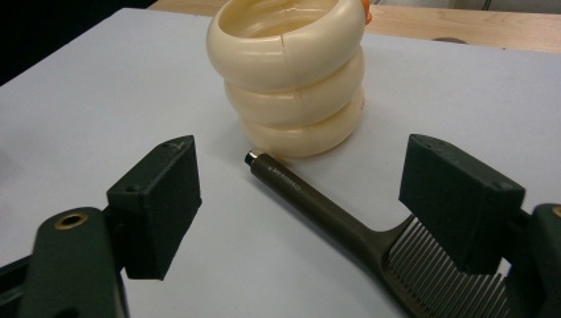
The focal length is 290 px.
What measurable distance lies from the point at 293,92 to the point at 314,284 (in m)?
0.114

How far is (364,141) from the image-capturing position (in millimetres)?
223

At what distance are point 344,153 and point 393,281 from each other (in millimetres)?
98

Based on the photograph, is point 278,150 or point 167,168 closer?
point 167,168

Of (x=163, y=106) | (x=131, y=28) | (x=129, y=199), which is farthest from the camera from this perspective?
(x=131, y=28)

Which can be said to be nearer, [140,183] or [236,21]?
[140,183]

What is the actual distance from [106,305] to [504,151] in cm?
23.3

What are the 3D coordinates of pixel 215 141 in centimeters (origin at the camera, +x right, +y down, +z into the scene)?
(-5.9, -1.6, 26.0)

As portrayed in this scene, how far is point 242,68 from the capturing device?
0.537 feet

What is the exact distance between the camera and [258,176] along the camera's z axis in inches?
8.17

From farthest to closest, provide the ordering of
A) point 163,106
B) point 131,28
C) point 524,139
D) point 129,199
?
point 131,28 → point 163,106 → point 524,139 → point 129,199

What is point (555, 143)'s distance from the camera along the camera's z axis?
0.614 feet

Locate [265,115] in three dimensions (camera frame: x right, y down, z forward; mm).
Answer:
(-10, -29, 193)

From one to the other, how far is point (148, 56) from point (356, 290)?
0.386 metres

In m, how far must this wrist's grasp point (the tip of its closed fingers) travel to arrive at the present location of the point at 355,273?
0.086

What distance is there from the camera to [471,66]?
249mm

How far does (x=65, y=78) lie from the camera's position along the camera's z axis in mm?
401

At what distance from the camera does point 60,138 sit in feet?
1.037

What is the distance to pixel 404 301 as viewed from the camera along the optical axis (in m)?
0.145

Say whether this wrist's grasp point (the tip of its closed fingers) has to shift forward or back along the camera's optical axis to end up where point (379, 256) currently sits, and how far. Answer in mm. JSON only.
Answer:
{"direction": "forward", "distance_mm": 46}

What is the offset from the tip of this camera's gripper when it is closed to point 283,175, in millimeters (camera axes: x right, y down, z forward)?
(-6, 5, 85)

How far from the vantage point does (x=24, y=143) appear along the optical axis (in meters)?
0.323

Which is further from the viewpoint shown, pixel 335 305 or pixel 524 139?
pixel 524 139

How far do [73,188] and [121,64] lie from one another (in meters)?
0.209

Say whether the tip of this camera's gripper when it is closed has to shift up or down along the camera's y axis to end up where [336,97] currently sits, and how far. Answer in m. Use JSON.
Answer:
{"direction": "up", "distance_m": 0.046}

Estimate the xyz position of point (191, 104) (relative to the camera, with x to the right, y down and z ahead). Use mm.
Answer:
(-94, -58, 303)

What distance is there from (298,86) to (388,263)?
112 mm
